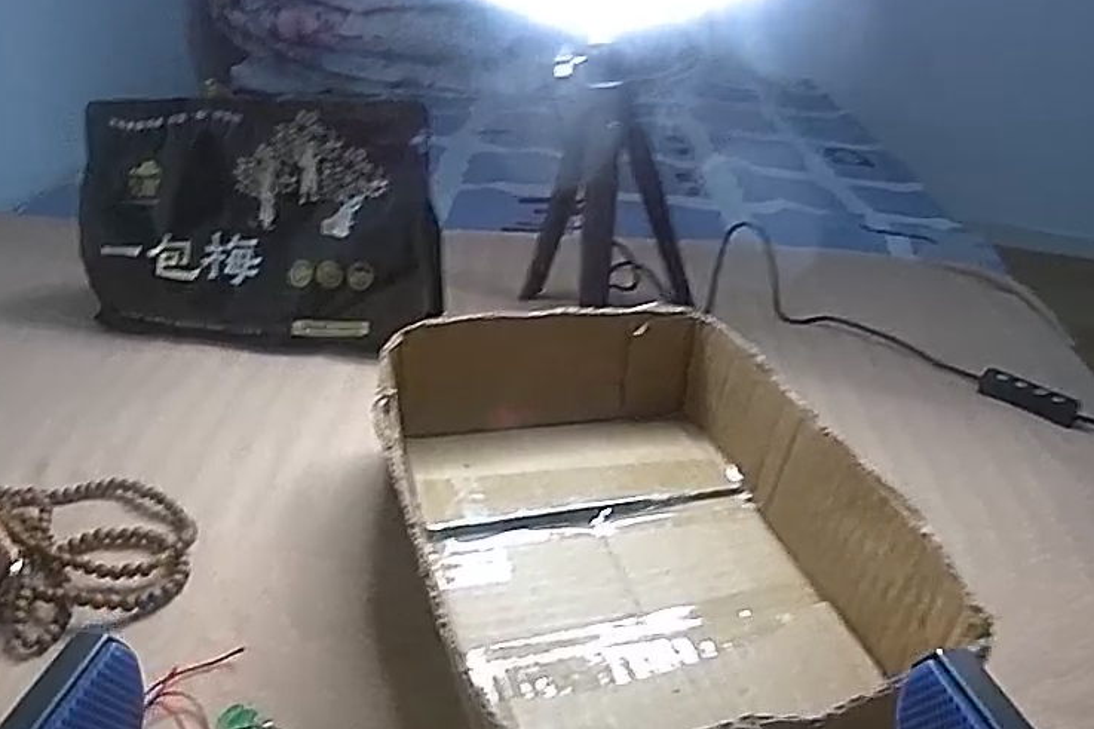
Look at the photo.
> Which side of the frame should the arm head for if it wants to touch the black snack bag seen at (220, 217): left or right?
left
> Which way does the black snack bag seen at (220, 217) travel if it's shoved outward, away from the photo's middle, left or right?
left
